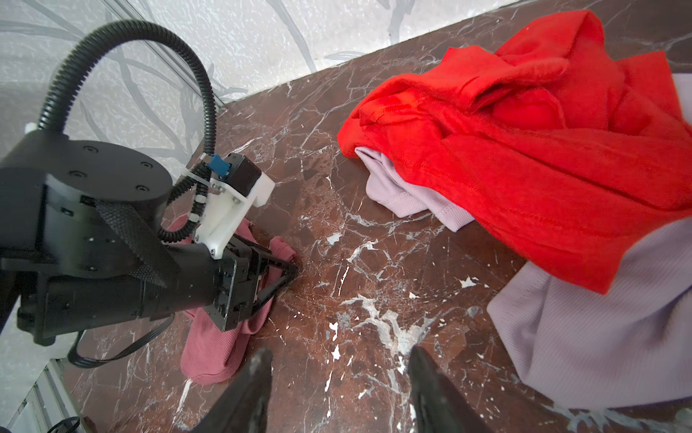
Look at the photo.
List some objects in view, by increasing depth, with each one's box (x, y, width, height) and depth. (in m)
1. red cloth: [338, 11, 354, 283]; 0.144 m
2. red cloth: [170, 215, 126, 170]; 0.265 m
3. light purple cloth: [355, 147, 119, 85]; 0.283 m

